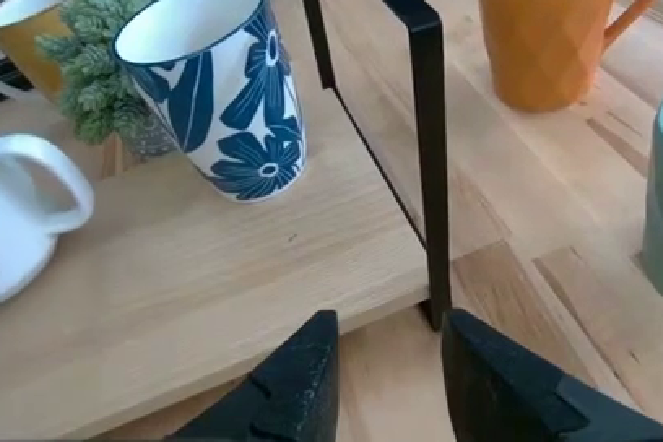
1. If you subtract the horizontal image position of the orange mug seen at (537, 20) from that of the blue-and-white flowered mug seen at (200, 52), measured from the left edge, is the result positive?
no
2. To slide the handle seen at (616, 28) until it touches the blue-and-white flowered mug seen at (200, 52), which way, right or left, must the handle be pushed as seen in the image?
left
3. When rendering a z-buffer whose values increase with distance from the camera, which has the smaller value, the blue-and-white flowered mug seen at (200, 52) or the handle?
the blue-and-white flowered mug
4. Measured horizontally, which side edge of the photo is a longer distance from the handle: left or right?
left
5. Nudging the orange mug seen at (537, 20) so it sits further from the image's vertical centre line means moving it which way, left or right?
right
